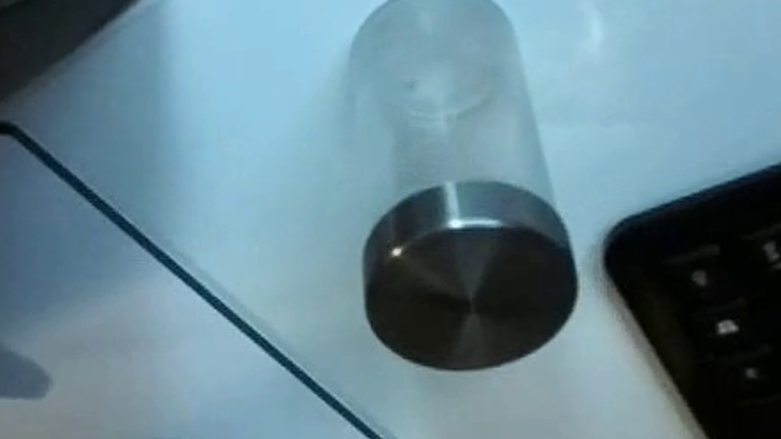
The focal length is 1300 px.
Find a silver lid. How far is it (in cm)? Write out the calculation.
Location: (465, 260)
Edges: (363, 287), (572, 264)
Size in pixels = √((572 − 363)² + (287 − 264)²) = 210 px
Actual size ≈ 4.2 cm
Distance from the camera = focal length × actual size ÷ size in pixels = 1300 × 4.2 ÷ 210 = 26.0 cm
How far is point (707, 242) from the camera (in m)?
0.353
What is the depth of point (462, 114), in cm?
27.7
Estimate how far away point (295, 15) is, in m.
0.319
